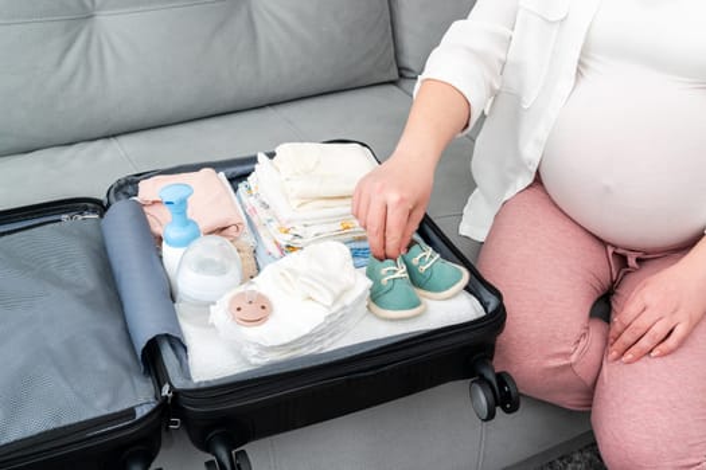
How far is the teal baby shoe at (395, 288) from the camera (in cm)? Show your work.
Edge pixels: (398, 257), (398, 319)
True span parallel to the image plane: about 7.4 cm
Apparent span = 319 - 257 = 62 px
Focal length: about 650 px
Depth = focal length * true span / apparent span = 650 * 7.4 / 62 = 77.6 cm
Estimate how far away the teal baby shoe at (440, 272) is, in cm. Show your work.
Edge pixels: (402, 255), (459, 292)
True span parallel to the image plane: about 8.6 cm
Apparent span = sqrt((459 - 402)^2 + (292 - 255)^2) = 68 px
Depth = focal length * true span / apparent span = 650 * 8.6 / 68 = 82.2 cm
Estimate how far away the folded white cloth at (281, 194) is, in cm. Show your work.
Edge pixels: (255, 166), (352, 217)
True span parallel to the image plane: about 14.9 cm
Apparent span = sqrt((352 - 255)^2 + (217 - 166)^2) = 110 px
Depth = focal length * true span / apparent span = 650 * 14.9 / 110 = 88.0 cm
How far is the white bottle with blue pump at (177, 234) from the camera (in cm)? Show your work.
Edge pixels: (171, 183), (174, 300)
True span parallel to the image plane: about 14.2 cm
Apparent span = sqrt((174 - 171)^2 + (300 - 183)^2) = 117 px
Depth = focal length * true span / apparent span = 650 * 14.2 / 117 = 78.9 cm
